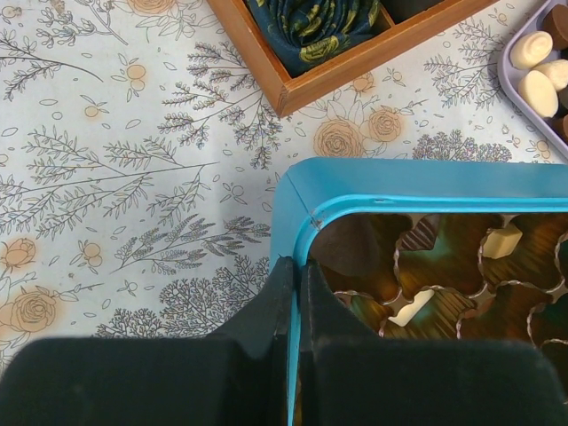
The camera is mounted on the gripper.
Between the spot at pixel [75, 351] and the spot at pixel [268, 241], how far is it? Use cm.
roughly 24.1 centimetres
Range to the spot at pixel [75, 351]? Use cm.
roughly 3.4 centimetres
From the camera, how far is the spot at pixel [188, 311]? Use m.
roughly 0.264 metres
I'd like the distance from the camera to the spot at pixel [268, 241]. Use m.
roughly 0.275 metres
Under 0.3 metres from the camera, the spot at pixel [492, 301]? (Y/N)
Y
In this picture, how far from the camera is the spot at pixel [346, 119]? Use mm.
roughly 293 millimetres
